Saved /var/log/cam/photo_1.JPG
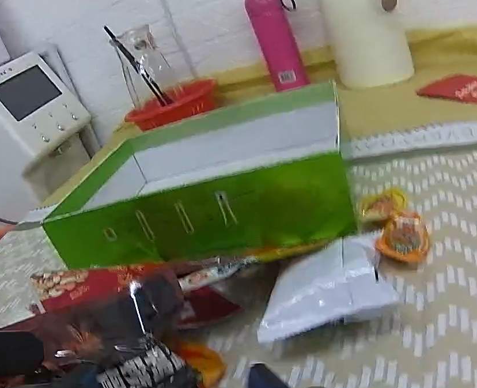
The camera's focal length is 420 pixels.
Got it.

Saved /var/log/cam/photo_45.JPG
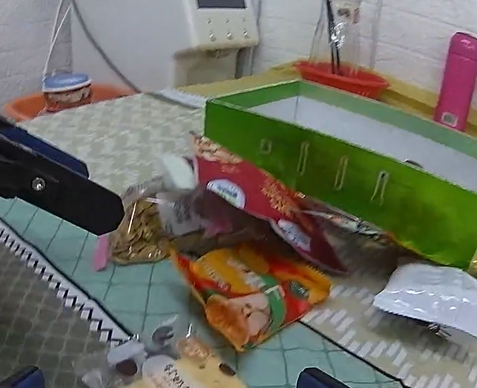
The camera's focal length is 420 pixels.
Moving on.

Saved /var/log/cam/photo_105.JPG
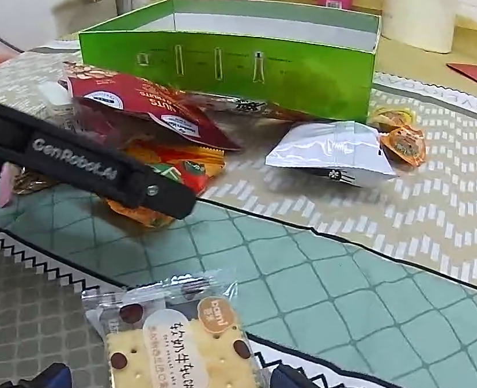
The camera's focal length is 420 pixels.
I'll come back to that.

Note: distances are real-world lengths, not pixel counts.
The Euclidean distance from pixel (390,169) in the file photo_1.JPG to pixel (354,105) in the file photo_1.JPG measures 0.233 m.
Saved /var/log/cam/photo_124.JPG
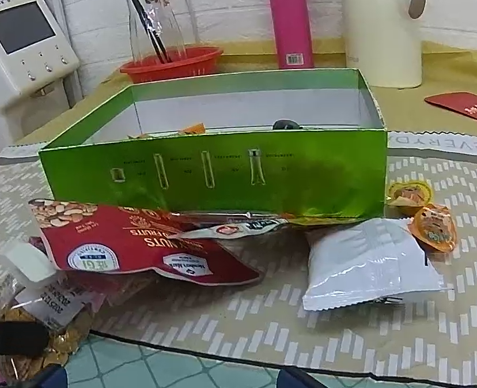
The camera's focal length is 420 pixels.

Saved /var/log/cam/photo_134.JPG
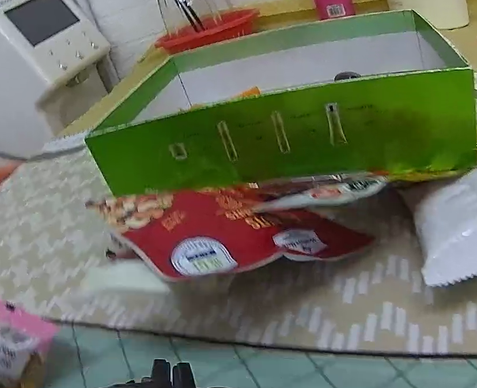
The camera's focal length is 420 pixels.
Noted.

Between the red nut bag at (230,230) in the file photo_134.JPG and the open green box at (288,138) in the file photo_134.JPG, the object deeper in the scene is the open green box.
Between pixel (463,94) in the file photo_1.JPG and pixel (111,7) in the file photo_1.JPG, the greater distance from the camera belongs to pixel (111,7) in the file photo_1.JPG.
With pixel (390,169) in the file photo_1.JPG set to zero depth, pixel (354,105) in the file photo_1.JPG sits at 0.207 m.
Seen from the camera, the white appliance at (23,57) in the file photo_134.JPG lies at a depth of 0.671 m.
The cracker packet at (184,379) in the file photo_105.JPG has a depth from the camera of 0.130 m.
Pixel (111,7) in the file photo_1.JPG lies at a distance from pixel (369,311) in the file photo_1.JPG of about 0.835 m.
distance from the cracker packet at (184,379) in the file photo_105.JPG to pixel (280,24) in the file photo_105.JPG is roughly 0.488 m
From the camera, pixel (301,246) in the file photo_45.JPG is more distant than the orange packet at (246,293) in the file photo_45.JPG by 0.050 m.
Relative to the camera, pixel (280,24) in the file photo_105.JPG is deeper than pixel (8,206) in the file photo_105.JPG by 0.262 m.
